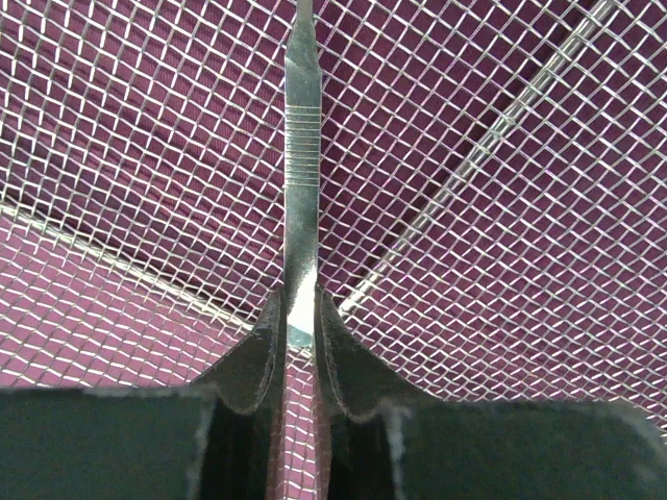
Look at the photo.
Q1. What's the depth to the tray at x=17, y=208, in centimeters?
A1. Roughly 14.4 centimeters

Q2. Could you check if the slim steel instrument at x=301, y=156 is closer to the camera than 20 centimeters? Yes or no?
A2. Yes

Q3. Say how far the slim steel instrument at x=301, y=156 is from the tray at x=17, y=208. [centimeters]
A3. Roughly 9.9 centimeters

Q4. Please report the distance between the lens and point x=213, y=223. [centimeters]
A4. Roughly 14.8 centimeters

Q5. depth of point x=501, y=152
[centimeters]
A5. Roughly 13.2 centimeters

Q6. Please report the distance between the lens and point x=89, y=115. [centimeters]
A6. Roughly 12.9 centimeters

